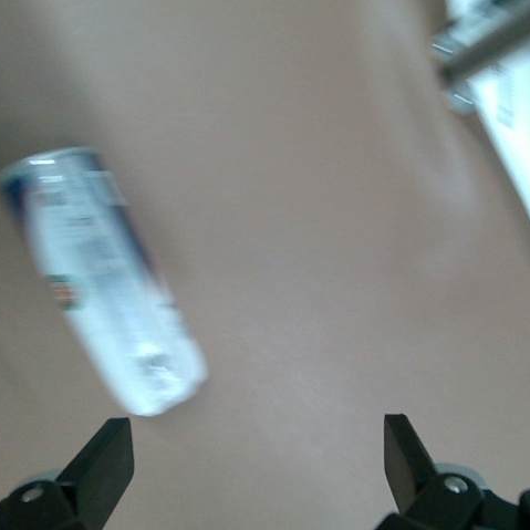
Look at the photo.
**How far forward is the can @ column 102, row 282, measured from the fingertips along where the gripper points, in inches? A rough figure will do.**
7

**The can @ column 102, row 282 sideways from the fingers: how far, in inches? A rough figure will do. Use signs: + is right.**
-5

